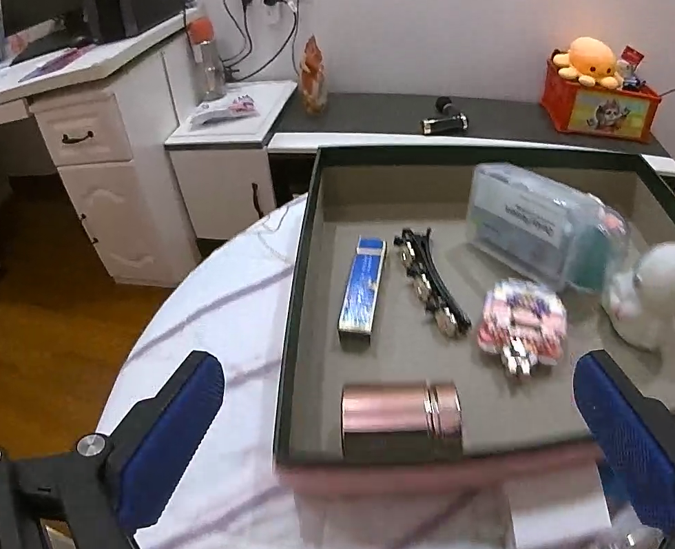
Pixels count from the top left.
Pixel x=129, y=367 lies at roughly 256 mm from the camera.
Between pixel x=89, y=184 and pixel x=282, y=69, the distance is 698 mm.
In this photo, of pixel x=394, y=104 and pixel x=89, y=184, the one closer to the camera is pixel x=89, y=184.
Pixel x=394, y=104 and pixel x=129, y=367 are 1133 mm apart.
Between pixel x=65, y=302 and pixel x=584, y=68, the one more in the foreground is pixel x=584, y=68.
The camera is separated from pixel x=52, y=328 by 1196 mm.
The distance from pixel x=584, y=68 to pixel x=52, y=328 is 1821 mm.
